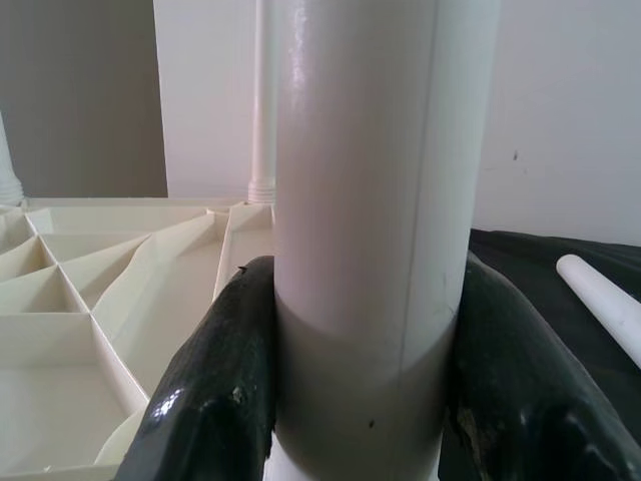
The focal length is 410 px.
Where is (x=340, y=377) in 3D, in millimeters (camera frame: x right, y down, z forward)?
(3, 23, 66)

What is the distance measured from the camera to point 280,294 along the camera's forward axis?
0.230ft

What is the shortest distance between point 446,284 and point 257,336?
0.031 meters

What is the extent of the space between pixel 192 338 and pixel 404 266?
0.116 ft

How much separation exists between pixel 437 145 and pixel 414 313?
0.083 feet

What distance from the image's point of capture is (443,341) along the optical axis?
0.217 ft

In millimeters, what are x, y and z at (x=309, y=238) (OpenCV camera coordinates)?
(-2, 1, 63)

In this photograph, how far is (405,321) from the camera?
0.062 meters

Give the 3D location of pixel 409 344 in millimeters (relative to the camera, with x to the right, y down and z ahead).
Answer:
(14, 17, 63)

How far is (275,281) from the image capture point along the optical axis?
0.237ft

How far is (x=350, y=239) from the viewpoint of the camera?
0.060 metres

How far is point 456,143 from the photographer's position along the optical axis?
0.060 m

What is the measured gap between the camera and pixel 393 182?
5.9cm

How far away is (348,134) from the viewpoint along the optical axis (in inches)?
2.31

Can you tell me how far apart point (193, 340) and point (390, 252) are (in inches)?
1.32

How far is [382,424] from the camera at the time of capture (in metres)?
0.067
